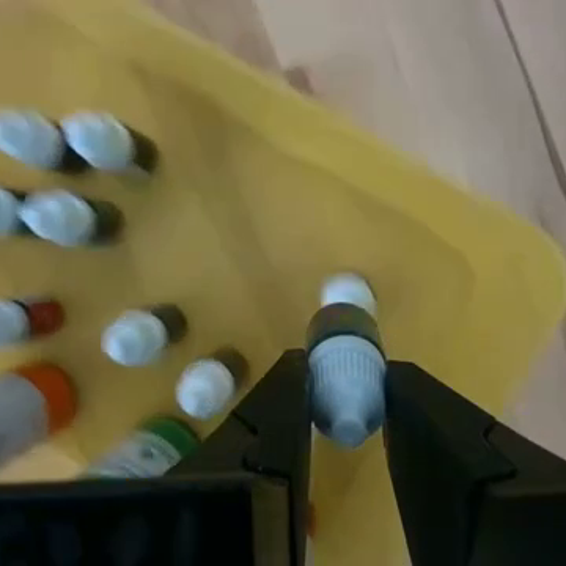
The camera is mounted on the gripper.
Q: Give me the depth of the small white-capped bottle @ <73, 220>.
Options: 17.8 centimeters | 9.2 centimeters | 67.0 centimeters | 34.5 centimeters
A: 17.8 centimeters
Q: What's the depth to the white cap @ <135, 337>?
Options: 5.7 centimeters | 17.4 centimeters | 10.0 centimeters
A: 17.4 centimeters
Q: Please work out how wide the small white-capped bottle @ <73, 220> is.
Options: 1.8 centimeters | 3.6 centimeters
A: 1.8 centimeters
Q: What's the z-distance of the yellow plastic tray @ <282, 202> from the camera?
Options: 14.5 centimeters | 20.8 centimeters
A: 20.8 centimeters
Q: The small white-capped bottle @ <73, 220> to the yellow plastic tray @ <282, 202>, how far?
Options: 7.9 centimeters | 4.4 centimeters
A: 7.9 centimeters
